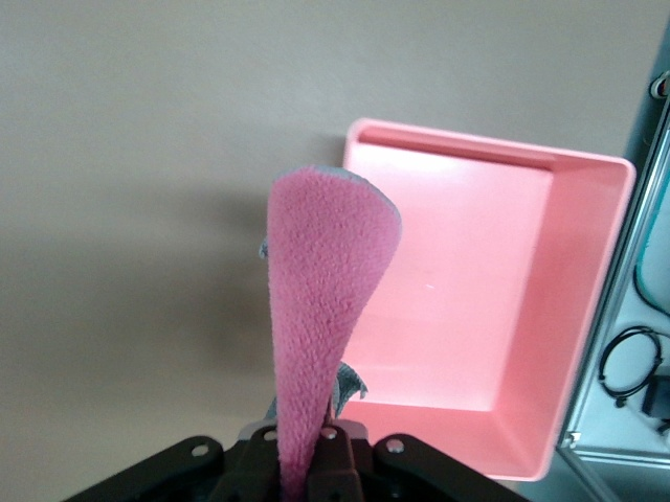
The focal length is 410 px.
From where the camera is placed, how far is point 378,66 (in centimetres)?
39.8

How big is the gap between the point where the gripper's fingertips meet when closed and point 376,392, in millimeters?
333

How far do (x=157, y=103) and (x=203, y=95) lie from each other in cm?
4.6

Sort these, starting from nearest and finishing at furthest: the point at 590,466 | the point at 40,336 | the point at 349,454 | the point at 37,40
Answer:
the point at 349,454 → the point at 37,40 → the point at 40,336 → the point at 590,466

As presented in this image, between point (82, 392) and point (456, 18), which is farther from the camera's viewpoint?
point (82, 392)

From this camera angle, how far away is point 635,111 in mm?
420

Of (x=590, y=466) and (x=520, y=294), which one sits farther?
(x=590, y=466)

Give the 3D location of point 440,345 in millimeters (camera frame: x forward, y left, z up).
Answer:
(466, -118, -107)

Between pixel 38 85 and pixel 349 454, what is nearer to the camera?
pixel 349 454

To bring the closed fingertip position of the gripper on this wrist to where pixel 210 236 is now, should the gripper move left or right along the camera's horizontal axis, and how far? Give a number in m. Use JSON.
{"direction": "left", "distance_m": 0.123}

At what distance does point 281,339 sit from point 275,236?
3.5cm

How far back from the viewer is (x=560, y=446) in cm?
50.0

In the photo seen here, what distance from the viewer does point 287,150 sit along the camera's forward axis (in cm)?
41.1

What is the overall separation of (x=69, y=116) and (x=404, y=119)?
1.086 feet

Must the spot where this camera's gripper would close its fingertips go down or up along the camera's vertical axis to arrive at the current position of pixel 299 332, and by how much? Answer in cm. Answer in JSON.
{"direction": "up", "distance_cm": 3.5}

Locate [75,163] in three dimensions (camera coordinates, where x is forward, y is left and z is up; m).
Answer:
(0.403, 0.263, 0.090)

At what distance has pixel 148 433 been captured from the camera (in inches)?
18.70

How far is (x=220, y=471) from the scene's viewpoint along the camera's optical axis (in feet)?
0.353

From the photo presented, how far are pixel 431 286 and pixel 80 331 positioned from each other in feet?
1.283

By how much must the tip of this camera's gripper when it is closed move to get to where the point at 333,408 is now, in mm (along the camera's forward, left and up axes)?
(-25, -9, 6)

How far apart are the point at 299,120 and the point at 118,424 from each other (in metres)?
0.404

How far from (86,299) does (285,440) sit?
1.360 ft

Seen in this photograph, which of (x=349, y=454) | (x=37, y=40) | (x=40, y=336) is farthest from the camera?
(x=40, y=336)

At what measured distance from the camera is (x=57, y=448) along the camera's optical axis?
472 millimetres

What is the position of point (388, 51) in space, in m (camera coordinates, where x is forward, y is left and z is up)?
(0.395, -0.050, 0.197)

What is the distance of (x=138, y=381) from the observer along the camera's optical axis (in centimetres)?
45.9

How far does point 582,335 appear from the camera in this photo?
1.211 feet
